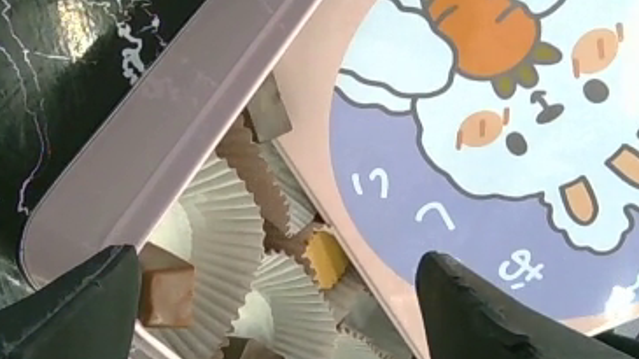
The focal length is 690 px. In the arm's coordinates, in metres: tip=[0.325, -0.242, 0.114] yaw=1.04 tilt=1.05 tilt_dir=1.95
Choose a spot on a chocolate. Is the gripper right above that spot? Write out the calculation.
Chocolate: at (167, 275)
Going straight down, the gripper lands at: (45, 215)
Error right in the image: about 0.006 m
Error up in the image: about -0.010 m
Image right, in the arm's axes = (cos(yaw), sin(yaw)) = (cos(1.04), sin(1.04)) = (0.506, 0.862)
Image up, in the arm's axes = (-sin(yaw), cos(yaw)) = (-0.862, 0.506)
Move = error right * image right + error up * image up = 0.006 * (0.506, 0.862) + (-0.010) * (-0.862, 0.506) = (0.012, 0.000) m
Target = tip + move = (0.325, -0.242) + (0.012, 0.000) = (0.337, -0.242) m
Length of the move = sqrt(0.012^2 + 0.000^2) = 0.012 m
Lined up (within 0.02 m)? 0.012 < 0.02, so yes
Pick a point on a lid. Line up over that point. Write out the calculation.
Lid: at (578, 60)
Going straight down, the gripper lands at: (45, 215)
Error right in the image: about 0.133 m
Error up in the image: about 0.052 m
Image right, in the arm's axes = (cos(yaw), sin(yaw)) = (cos(1.04), sin(1.04)) = (0.506, 0.862)
Image up, in the arm's axes = (-sin(yaw), cos(yaw)) = (-0.862, 0.506)
Move = error right * image right + error up * image up = 0.133 * (0.506, 0.862) + 0.052 * (-0.862, 0.506) = (0.022, 0.141) m
Target = tip + move = (0.325, -0.242) + (0.022, 0.141) = (0.347, -0.101) m
Length of the move = sqrt(0.022^2 + 0.141^2) = 0.143 m
Lined up to begin with (within 0.02 m)? 0.143 >= 0.02, so no
